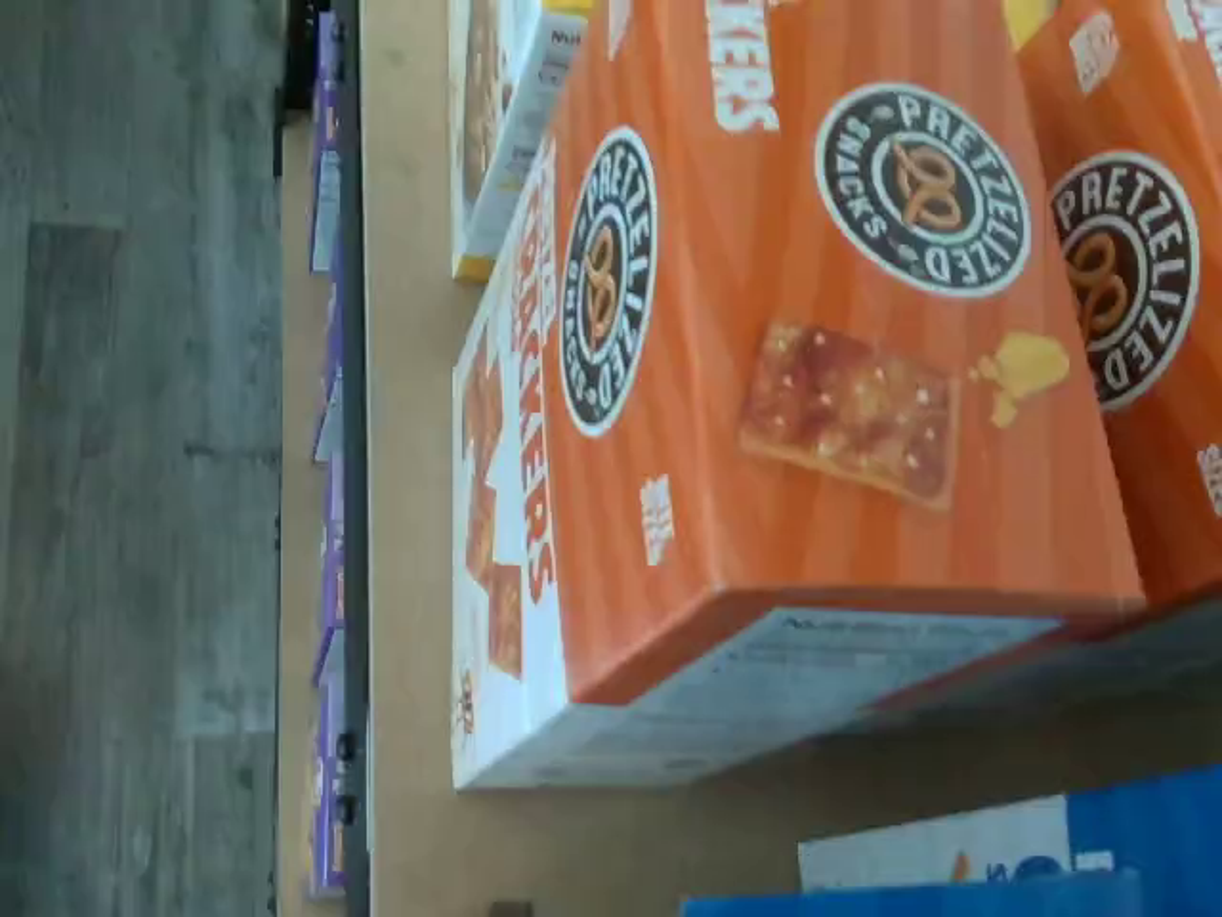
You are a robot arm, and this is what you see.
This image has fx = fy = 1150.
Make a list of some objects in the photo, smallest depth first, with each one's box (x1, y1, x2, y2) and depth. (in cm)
orange cracker box: [451, 0, 1140, 787]; 16.7 cm
blue box: [798, 768, 1222, 917]; 22.0 cm
orange cracker box: [884, 0, 1222, 720]; 24.9 cm
yellow and white box: [449, 0, 594, 281]; 32.0 cm
purple box: [307, 672, 346, 898]; 74.2 cm
purple box: [313, 457, 346, 684]; 88.2 cm
purple box: [309, 11, 340, 273]; 95.5 cm
purple box: [313, 252, 344, 462]; 98.3 cm

